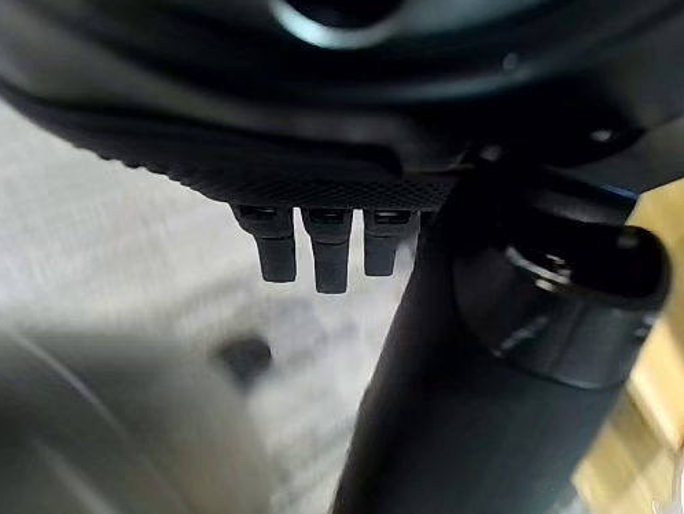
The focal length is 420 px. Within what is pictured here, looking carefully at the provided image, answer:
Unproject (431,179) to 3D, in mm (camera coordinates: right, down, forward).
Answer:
(15, -13, 68)

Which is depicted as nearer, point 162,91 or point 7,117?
point 162,91

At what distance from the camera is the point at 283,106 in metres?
0.055

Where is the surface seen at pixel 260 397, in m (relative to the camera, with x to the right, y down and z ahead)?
(-0.101, 0.176, 0.516)

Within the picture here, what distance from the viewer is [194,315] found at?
518 mm

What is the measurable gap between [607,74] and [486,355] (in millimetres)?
33

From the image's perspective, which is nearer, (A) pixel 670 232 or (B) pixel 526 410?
(B) pixel 526 410

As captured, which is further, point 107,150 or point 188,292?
point 188,292

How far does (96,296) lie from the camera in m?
0.499

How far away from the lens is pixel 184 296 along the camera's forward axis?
0.520 m

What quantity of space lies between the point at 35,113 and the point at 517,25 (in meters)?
0.066

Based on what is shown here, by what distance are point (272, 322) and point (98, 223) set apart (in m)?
0.231

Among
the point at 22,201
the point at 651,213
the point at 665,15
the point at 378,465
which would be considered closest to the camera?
the point at 665,15

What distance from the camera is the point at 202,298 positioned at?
1.721ft

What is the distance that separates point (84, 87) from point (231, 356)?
0.492 m

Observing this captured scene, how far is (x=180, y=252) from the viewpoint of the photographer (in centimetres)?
53.1

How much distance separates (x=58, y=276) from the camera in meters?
0.495

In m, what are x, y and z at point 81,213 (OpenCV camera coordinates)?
(-0.300, -0.048, 0.515)

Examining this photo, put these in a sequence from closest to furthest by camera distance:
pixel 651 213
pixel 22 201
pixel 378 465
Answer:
pixel 378 465 → pixel 651 213 → pixel 22 201

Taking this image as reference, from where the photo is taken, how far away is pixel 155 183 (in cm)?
54.1

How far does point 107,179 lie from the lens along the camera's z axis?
530 millimetres

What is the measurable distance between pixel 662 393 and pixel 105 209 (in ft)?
1.983

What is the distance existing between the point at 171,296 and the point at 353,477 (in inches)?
19.52
